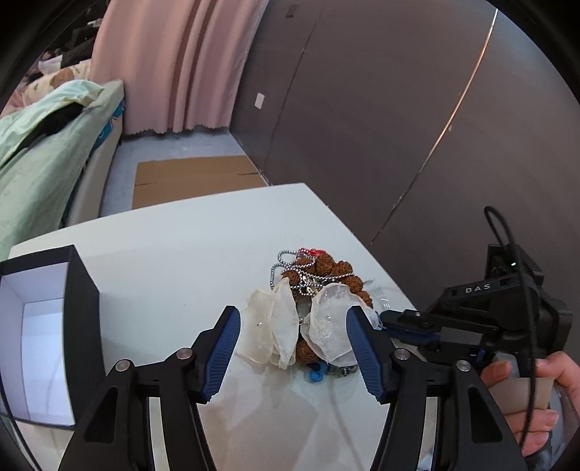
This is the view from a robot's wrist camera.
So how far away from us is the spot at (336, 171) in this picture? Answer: around 72.0 centimeters
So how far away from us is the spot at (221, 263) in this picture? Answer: around 19.7 centimeters
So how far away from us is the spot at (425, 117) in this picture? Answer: around 41.6 centimeters
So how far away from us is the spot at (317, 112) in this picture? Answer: around 73.1 centimeters
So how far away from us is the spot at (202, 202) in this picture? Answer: around 24.1 centimeters
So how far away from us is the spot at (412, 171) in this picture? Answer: around 49.4 centimeters
